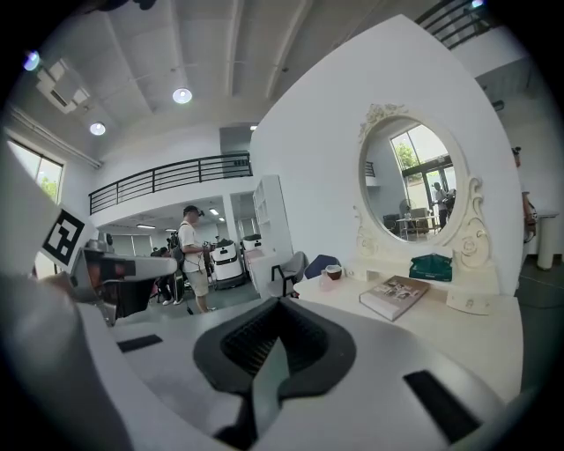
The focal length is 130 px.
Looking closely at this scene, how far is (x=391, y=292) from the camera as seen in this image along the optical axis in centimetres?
39.5

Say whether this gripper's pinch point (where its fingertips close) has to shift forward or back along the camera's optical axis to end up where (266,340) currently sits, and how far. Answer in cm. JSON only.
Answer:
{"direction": "back", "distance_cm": 2.1}

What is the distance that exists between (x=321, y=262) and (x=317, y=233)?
10.11 inches

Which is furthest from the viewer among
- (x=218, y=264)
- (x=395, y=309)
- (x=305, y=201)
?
(x=218, y=264)

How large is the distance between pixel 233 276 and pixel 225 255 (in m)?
0.507

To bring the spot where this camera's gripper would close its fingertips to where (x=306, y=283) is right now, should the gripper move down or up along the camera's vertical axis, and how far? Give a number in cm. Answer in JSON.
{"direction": "down", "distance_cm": 28.9}

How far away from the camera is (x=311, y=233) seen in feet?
4.262

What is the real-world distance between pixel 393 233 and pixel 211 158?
14.965 feet

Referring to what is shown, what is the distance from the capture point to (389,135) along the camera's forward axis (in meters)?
0.452

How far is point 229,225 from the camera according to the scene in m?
3.390

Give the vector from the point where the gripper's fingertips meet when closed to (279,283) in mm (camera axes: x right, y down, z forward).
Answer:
(-28, 627, 1443)

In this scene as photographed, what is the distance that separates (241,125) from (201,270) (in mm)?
4755

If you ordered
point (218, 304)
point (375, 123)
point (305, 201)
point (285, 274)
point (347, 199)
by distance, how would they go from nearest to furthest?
point (375, 123), point (347, 199), point (305, 201), point (285, 274), point (218, 304)

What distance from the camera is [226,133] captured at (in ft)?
12.642

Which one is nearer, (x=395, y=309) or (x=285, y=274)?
(x=395, y=309)

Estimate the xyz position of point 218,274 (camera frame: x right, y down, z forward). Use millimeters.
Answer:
(-1401, 1019, 2637)

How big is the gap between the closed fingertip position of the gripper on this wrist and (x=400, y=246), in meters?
0.670

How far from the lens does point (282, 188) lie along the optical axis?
1801mm

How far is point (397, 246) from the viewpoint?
503mm

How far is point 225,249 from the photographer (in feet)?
8.960

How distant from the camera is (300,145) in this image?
1.169 meters

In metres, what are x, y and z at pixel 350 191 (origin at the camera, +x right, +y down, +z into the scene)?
(0.417, -0.222, 0.755)

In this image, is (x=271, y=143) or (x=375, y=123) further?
(x=271, y=143)

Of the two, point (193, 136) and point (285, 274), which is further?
point (193, 136)

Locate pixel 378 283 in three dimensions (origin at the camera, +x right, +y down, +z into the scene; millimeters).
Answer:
(470, 274, 543)

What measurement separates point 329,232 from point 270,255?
40.44 inches

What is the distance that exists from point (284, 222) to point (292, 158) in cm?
84.5
